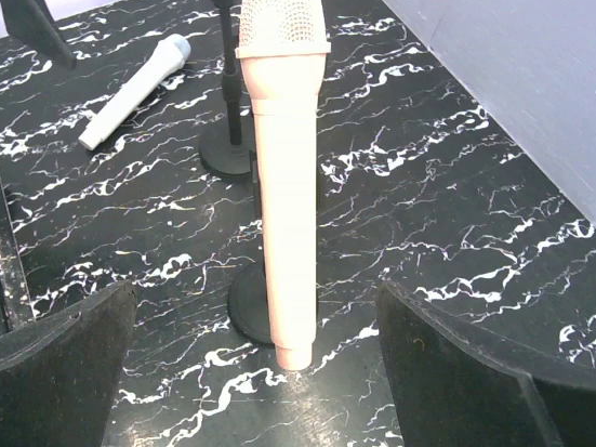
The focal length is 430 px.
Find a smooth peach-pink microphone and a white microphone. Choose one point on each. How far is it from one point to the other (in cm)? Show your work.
Smooth peach-pink microphone: pixel (282, 49), depth ≈ 20.3 cm
White microphone: pixel (172, 51), depth ≈ 65.5 cm
Difference in the image plane ≈ 24.3 cm
Depth difference = 65.5 − 20.3 = 45.2 cm
Total distance = √(difference in the image plane² + depth difference²) = √(24.3² + 45.2²) = 51.3 cm
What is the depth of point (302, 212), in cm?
24.6
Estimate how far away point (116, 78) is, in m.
0.69
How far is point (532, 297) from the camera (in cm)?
51.8
